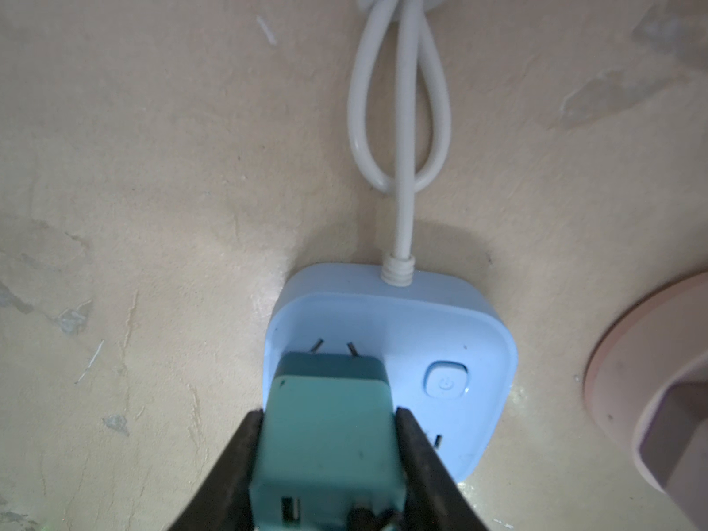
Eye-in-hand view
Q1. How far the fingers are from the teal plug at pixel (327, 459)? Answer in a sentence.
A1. From the fingertips, the distance to the teal plug at pixel (327, 459) comes to 0.02 meters.

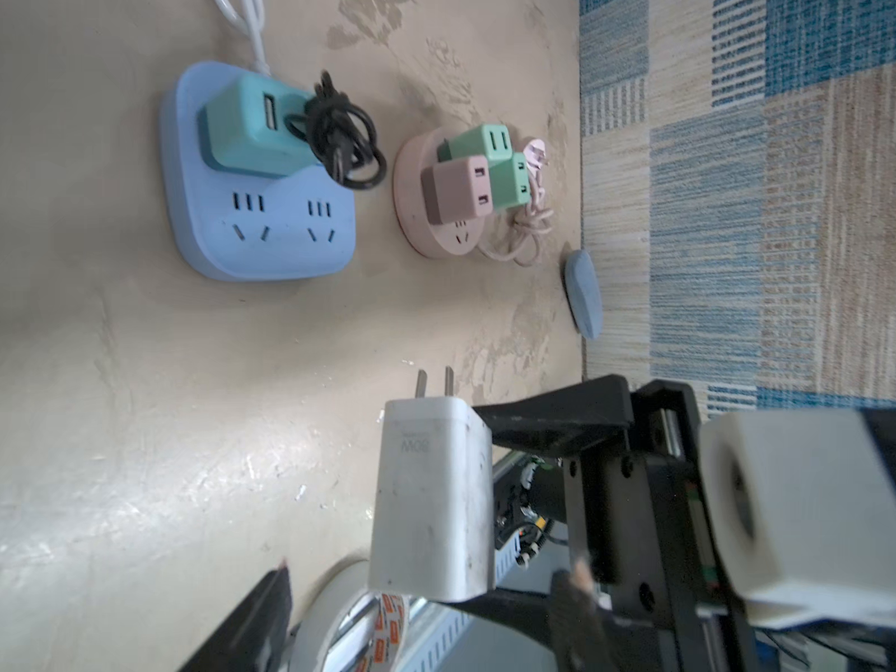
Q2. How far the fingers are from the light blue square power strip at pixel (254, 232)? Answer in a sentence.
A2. From the fingertips, the distance to the light blue square power strip at pixel (254, 232) comes to 0.17 meters.

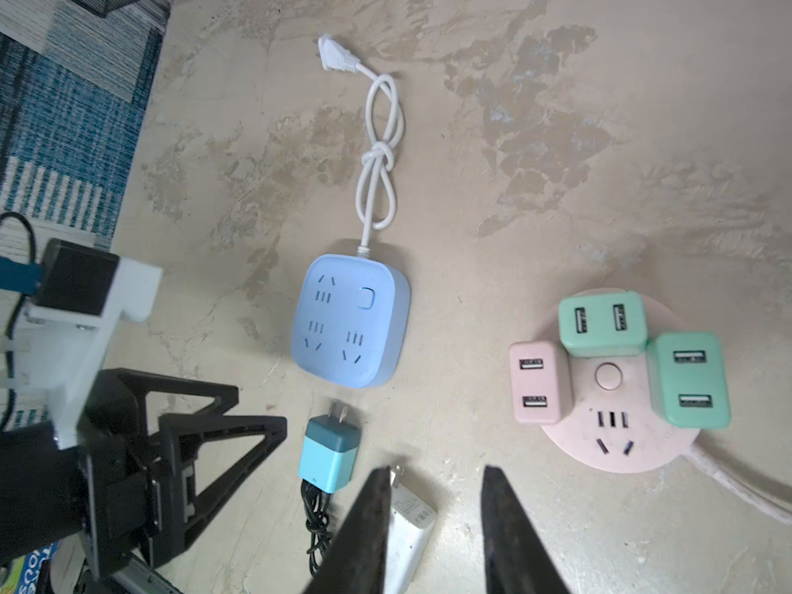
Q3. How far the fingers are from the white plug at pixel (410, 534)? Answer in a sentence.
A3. From the fingertips, the distance to the white plug at pixel (410, 534) comes to 0.20 meters.

